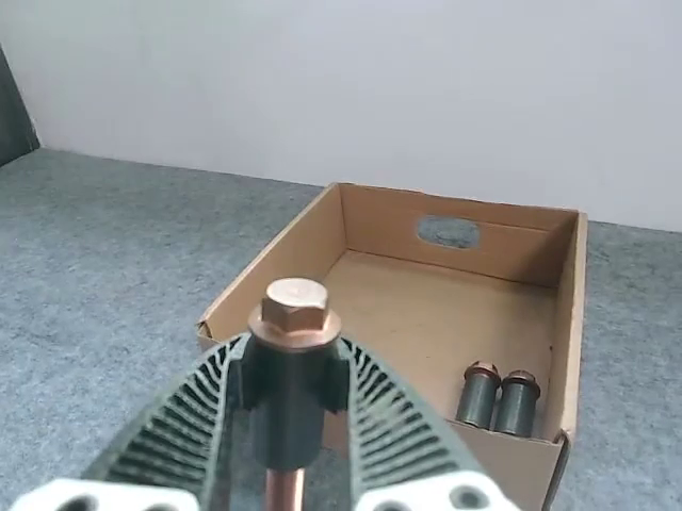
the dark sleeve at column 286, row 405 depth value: 11.4 cm.
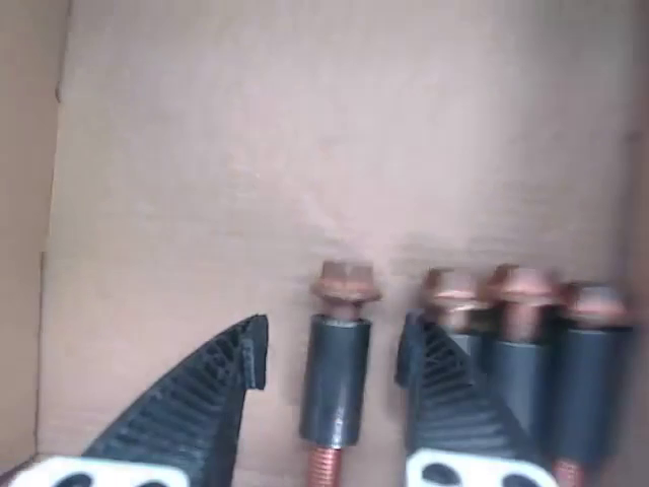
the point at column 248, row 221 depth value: 15.3 cm.
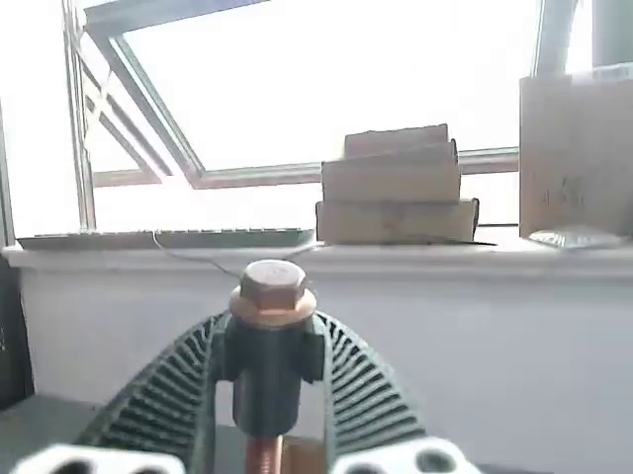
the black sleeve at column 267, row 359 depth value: 11.3 cm.
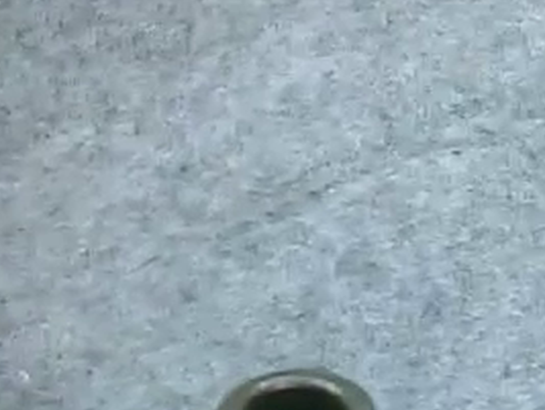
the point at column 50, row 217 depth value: 25.0 cm.
